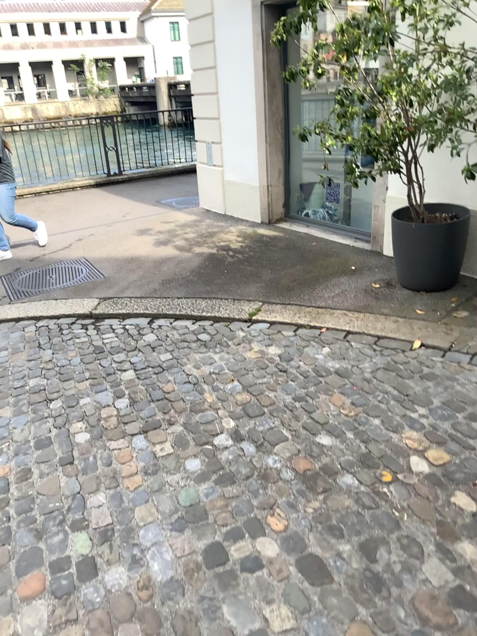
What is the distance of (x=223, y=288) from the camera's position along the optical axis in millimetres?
4488

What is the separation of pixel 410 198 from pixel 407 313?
788 mm

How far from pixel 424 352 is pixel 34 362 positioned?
2494 mm

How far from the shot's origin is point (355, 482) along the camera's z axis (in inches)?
85.4

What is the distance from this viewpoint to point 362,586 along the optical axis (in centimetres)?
171

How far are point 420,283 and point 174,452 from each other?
2.23 m

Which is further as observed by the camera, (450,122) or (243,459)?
(450,122)

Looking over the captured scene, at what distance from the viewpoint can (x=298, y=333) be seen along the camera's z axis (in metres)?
3.62

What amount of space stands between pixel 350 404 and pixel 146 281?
2687mm

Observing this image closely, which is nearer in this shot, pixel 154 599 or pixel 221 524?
pixel 154 599

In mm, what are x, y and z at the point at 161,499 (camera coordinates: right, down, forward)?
(-315, 780, 2189)

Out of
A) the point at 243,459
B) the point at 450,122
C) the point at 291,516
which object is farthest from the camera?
the point at 450,122

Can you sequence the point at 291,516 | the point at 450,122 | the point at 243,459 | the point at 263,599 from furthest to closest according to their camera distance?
1. the point at 450,122
2. the point at 243,459
3. the point at 291,516
4. the point at 263,599

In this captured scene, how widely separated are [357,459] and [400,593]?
2.22 feet

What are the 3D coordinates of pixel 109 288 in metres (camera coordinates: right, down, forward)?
(-1.16, -0.21, 4.77)

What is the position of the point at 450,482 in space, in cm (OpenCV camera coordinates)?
(85, 68, 212)

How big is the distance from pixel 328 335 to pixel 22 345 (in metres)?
2.18

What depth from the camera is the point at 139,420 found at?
2.79 m

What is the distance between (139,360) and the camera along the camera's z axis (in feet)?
11.4

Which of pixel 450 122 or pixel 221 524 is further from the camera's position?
pixel 450 122

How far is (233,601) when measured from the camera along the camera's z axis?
66.4 inches

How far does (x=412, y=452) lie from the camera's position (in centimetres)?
231

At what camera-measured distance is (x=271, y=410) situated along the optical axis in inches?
108
